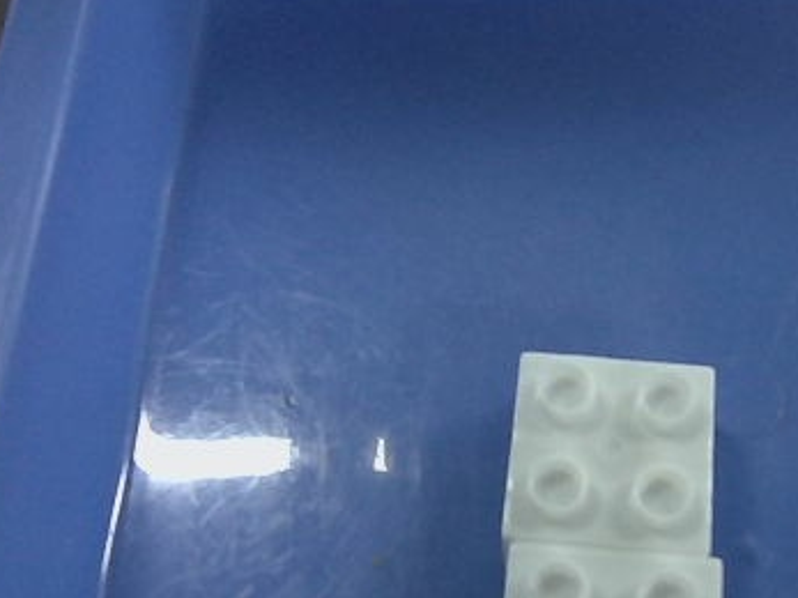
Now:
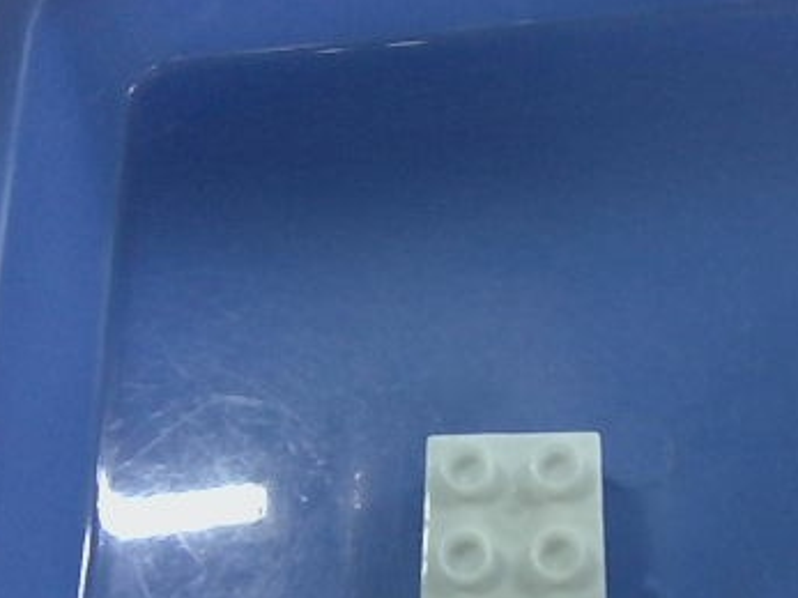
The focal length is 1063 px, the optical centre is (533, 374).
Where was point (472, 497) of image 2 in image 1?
[568, 424]
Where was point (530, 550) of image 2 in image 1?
[630, 488]
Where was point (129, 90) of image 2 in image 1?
out of view
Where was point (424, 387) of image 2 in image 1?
[512, 305]
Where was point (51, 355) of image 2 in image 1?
[110, 226]
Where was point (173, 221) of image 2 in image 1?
[251, 102]
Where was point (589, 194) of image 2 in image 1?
[708, 117]
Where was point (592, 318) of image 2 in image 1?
[702, 249]
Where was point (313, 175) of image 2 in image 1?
[407, 68]
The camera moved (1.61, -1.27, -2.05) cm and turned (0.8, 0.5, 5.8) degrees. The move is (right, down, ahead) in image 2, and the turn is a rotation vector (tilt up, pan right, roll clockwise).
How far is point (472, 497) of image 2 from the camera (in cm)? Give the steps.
Same point in image 1: (568, 424)
Lens distortion: small
With the camera's turn undone = (568, 424) rotated by (-0.8, -0.5, -5.8) degrees = (564, 436)
Parallax in x = 564 − 472 = 92 px
Pixels from centre = 564 − 533 = 31 px
Depth = (focal length × move right − pixels from centre × move ahead) / parallax = (1063 × 1.61 − 31 × (-2.05)) / 92 = (1711.43 − (-63.55)) / 92 = 1774.98 / 92 = 19.3 cm
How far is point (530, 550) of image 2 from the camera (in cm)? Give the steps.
Same point in image 1: (630, 488)
Lens distortion: small
With the camera's turn undone = (630, 488) rotated by (-0.8, -0.5, -5.8) degrees = (633, 493)
Parallax in x = 633 − 530 = 103 px
Pixels from centre = 633 − 533 = 100 px
Depth = (focal length × move right − pixels from centre × move ahead) / parallax = (1063 × 1.61 − 100 × (-2.05)) / 103 = (1711.43 − (-205)) / 103 = 1916.43 / 103 = 18.6 cm
